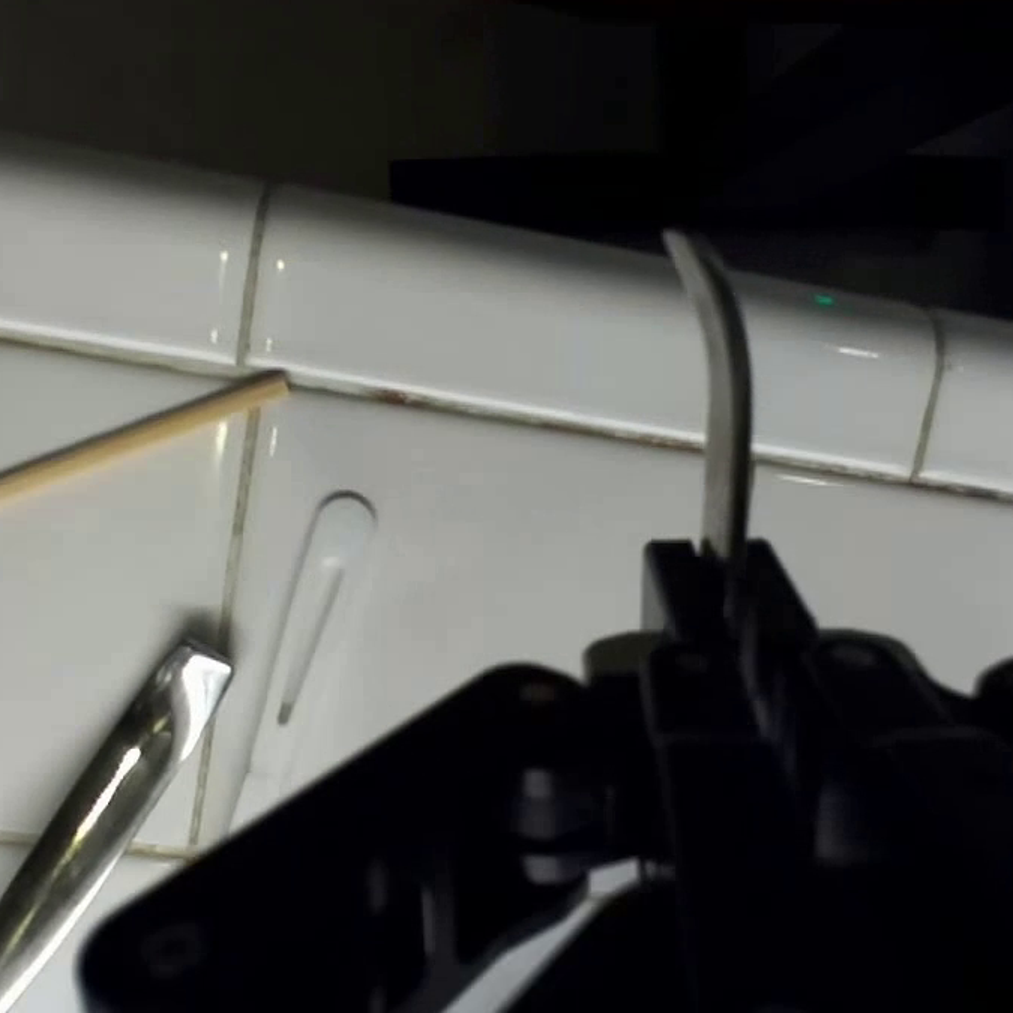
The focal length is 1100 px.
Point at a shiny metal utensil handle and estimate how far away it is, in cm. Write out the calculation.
Location: (156, 733)
Endpoints: (54, 817), (116, 859)
Size in the image = √((116 - 54)² + (859 - 817)²) = 75 px
True size ≈ 1.6 cm
Depth = focal length · true size / size in the image = 1100 · 1.6 / 75 = 23.5 cm
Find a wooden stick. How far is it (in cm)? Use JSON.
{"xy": [117, 444], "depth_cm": 23.1}
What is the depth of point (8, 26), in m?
1.038
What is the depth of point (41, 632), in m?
0.232
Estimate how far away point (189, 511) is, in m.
0.234
